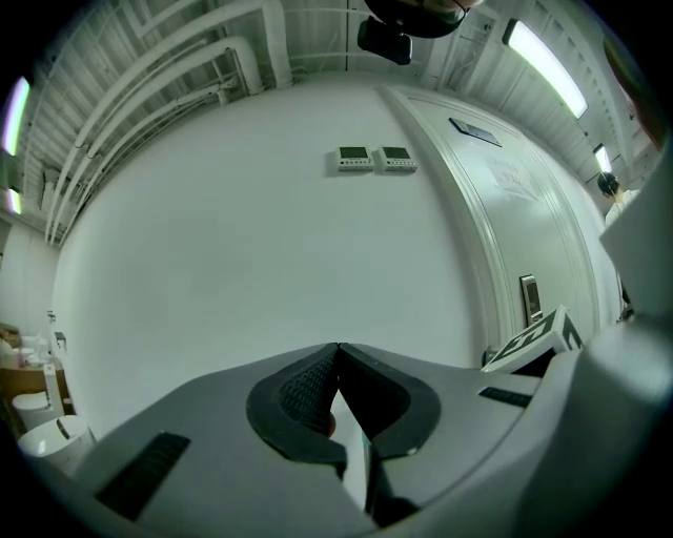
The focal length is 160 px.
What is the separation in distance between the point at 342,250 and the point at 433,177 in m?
0.326

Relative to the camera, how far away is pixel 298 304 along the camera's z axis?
0.857ft

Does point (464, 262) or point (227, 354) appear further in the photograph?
point (464, 262)

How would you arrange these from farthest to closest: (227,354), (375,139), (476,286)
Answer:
1. (375,139)
2. (476,286)
3. (227,354)

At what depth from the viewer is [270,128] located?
0.415 m

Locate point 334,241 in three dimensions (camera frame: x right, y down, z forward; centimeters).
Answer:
(-0.4, -4.9, 29.2)

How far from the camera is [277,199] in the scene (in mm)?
322

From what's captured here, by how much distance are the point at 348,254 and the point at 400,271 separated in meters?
0.099

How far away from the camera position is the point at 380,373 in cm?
6.6

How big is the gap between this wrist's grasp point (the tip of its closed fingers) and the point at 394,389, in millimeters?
55

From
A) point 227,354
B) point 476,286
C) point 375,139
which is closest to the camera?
point 227,354

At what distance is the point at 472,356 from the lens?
22.9 cm

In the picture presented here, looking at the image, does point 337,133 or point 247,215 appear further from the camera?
point 337,133

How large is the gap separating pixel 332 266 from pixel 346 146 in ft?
1.070

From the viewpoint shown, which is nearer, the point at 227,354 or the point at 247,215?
the point at 227,354

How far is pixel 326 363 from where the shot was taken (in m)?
0.086

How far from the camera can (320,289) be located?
0.268 meters

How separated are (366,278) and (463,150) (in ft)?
2.006

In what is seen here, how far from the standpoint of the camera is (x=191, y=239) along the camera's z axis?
30.1cm

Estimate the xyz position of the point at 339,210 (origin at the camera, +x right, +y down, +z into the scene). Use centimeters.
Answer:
(0.4, -11.6, 31.1)

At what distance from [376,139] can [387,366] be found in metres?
0.542

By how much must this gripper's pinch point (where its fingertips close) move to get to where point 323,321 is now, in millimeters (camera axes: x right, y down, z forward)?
(-30, 35, 144)

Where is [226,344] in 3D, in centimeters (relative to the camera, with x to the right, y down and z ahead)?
(-20.2, 14.1, 24.0)

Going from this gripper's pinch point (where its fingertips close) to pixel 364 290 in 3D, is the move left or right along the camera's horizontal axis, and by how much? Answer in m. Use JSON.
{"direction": "right", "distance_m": 0.039}

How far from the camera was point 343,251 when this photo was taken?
0.286m

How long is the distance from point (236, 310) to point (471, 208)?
1.822ft

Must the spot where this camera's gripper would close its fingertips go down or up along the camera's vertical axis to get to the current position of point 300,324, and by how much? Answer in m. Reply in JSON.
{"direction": "down", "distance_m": 0.041}
